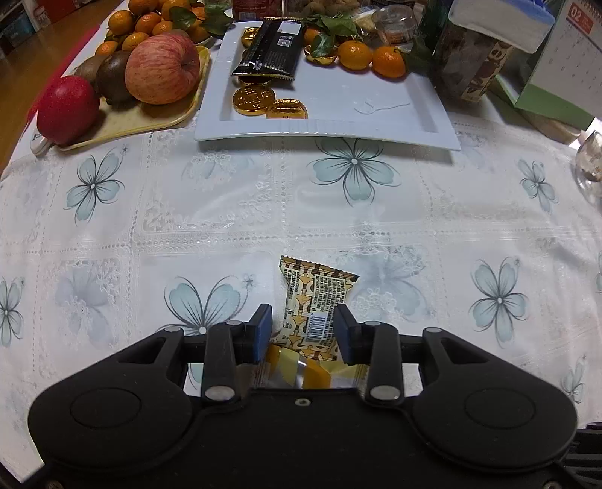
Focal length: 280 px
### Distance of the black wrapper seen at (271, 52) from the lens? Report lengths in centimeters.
24.4 cm.

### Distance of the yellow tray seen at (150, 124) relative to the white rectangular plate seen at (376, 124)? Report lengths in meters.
Close to 0.218 m.

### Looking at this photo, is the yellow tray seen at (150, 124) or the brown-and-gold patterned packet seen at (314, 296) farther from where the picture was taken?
It's the yellow tray.

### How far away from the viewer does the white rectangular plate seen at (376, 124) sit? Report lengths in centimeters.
Roughly 22.8 cm.

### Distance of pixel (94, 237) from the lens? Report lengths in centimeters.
Its depth is about 19.5 cm.

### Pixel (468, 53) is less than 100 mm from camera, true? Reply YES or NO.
NO

